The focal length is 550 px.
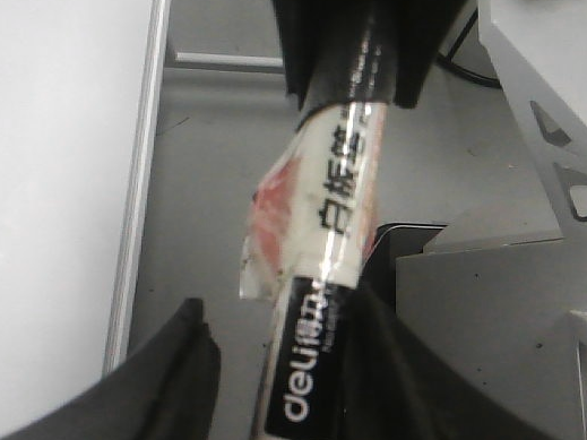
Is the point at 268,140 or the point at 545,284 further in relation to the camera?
the point at 268,140

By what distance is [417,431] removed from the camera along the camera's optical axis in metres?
0.077

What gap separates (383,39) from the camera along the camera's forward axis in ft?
0.370

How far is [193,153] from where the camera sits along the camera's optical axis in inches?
45.35

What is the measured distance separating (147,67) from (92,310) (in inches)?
7.32

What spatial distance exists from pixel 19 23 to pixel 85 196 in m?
0.112

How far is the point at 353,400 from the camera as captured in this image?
0.109 meters

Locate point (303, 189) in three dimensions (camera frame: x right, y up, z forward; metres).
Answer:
(0.002, 0.006, 0.114)

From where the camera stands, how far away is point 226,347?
3.457ft

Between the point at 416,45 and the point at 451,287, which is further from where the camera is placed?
the point at 451,287

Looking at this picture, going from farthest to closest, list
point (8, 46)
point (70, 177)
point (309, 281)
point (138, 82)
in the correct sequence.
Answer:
point (138, 82) > point (70, 177) > point (8, 46) > point (309, 281)

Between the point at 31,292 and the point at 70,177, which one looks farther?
the point at 70,177

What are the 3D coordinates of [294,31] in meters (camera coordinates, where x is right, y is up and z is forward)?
(0.000, 0.040, 0.116)

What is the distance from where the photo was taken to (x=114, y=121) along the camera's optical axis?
1.286 ft

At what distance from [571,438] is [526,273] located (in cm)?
16.0

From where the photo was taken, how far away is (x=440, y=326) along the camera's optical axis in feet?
2.420

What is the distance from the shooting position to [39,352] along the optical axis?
1.081 ft

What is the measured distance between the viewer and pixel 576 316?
1.606ft

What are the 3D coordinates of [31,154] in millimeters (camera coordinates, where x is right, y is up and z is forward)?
(-159, 40, 334)

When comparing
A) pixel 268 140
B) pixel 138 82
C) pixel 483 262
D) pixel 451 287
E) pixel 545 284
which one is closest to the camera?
pixel 138 82

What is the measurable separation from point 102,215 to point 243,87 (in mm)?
867

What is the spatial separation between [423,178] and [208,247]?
46.4 centimetres
